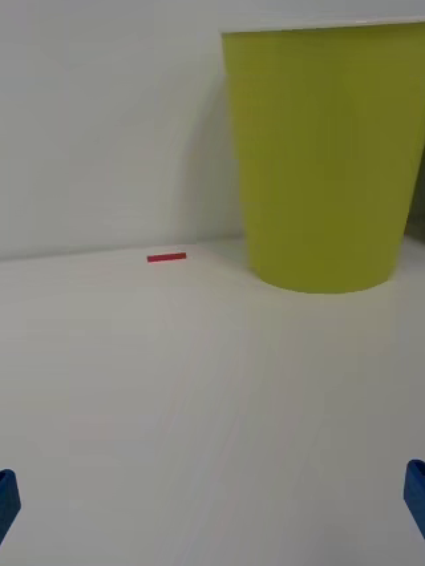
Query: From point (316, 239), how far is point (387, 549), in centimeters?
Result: About 29.9 centimeters.
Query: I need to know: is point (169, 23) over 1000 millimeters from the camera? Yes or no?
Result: No.
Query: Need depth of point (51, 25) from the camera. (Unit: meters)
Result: About 0.553 meters.
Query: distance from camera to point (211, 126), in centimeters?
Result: About 60.6 centimeters.
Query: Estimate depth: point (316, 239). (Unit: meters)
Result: About 0.486 meters.
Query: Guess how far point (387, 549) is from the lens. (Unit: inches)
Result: About 9.3 inches.
